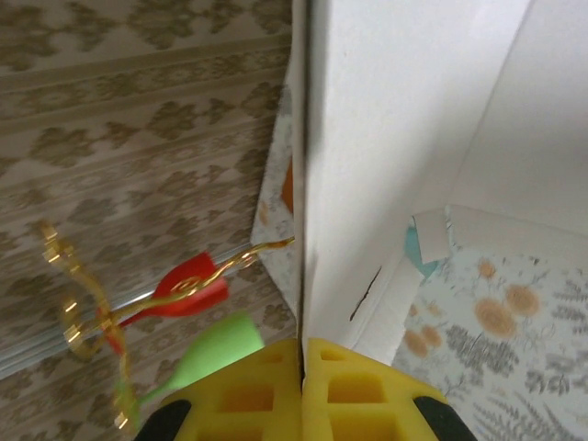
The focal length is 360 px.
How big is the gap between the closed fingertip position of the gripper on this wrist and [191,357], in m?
0.392

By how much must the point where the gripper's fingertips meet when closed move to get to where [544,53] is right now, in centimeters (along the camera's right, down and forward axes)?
(11.0, -11.0, 6.6)

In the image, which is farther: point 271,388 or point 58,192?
point 58,192

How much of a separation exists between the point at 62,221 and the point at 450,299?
534mm

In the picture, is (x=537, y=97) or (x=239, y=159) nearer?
(x=537, y=97)

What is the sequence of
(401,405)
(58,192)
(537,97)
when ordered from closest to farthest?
(401,405)
(537,97)
(58,192)

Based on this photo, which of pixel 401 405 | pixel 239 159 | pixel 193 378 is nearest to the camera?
pixel 401 405

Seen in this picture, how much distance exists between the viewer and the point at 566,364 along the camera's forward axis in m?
0.303

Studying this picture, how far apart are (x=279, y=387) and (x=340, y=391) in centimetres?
1.3

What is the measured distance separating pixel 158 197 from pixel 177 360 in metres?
0.413

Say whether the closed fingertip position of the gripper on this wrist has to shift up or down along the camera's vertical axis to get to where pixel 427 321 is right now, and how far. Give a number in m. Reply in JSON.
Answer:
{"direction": "down", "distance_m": 0.088}

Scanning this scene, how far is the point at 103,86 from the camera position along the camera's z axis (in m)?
0.388

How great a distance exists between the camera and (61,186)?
0.467 metres

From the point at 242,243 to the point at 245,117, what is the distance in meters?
0.443

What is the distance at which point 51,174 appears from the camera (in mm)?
444

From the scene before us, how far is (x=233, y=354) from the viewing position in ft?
1.463

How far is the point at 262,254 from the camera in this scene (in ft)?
2.843

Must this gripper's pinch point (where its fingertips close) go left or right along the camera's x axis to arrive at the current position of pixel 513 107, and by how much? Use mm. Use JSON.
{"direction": "right", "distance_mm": 104}

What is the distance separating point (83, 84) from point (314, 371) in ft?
1.369

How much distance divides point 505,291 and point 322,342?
30.8 centimetres

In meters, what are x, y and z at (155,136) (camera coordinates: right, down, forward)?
(-0.192, -0.114, 0.485)

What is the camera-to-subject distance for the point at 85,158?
1.484ft

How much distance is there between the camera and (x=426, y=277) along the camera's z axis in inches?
16.01

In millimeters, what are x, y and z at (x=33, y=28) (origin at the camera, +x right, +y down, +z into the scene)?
(-231, -168, 311)

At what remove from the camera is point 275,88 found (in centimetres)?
53.3

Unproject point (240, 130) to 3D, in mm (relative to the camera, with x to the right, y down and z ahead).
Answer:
(-90, -142, 570)

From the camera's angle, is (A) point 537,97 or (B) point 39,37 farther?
(B) point 39,37
